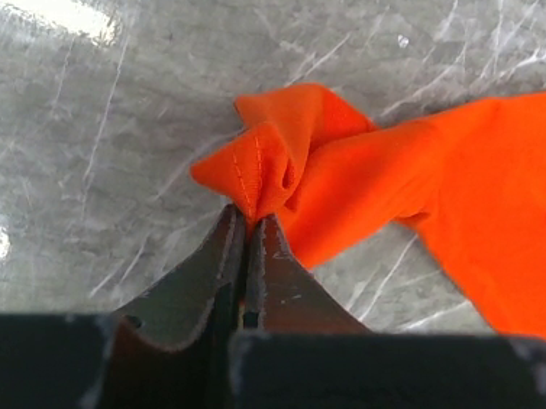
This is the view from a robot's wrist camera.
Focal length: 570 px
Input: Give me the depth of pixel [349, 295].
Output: roughly 33.2 cm
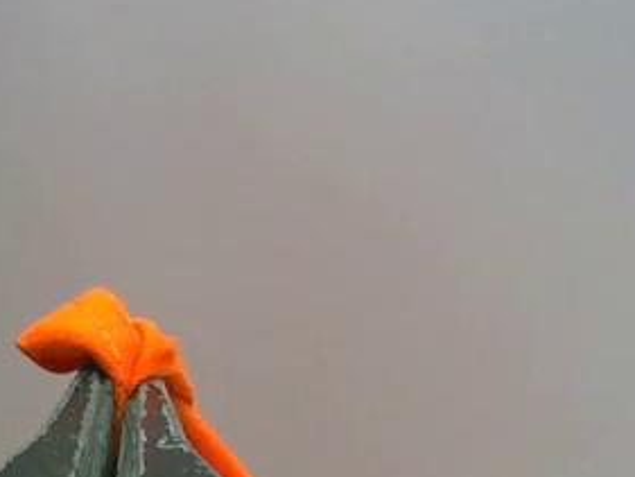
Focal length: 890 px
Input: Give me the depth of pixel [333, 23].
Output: roughly 62.7 cm
